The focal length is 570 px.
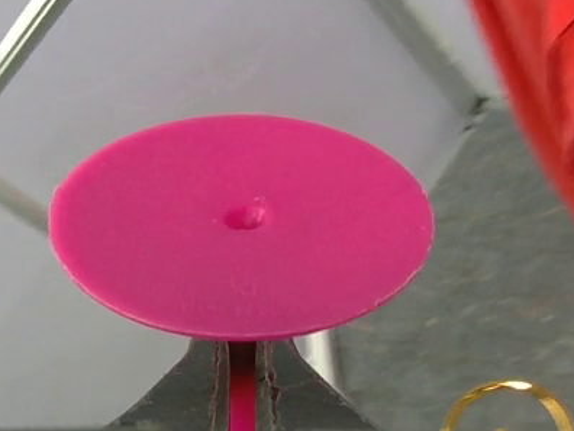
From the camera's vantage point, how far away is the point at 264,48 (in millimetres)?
785

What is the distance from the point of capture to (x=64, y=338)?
73.0 centimetres

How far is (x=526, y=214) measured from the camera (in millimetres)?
703

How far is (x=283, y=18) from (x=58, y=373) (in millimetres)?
570

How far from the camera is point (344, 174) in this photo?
0.122 metres

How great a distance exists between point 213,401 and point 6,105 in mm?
676

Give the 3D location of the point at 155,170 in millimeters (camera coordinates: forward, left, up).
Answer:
(117, 27, 9)

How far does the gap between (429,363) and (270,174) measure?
1.992 feet

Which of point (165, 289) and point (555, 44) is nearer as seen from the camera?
point (165, 289)

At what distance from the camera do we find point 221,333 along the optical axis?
8.5cm

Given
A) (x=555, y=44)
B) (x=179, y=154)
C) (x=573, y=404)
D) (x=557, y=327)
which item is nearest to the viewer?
(x=179, y=154)

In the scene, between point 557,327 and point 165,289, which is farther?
point 557,327

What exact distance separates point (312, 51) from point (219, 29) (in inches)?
5.47

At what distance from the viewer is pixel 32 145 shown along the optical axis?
67.8 centimetres

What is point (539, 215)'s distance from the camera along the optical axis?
27.06 inches

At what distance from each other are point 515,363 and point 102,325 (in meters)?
0.515

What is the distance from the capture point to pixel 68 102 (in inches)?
27.08

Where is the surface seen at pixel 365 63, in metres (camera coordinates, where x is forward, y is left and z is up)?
(0.857, -0.114, 0.221)

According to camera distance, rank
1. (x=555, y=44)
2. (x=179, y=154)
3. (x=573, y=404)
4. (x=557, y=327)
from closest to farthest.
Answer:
1. (x=179, y=154)
2. (x=555, y=44)
3. (x=573, y=404)
4. (x=557, y=327)

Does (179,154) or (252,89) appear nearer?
(179,154)

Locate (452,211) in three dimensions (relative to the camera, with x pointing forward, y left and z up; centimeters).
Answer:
(80.2, -22.9, 0.5)

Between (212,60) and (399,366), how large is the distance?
46.1 centimetres

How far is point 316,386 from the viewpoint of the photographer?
9.2 cm
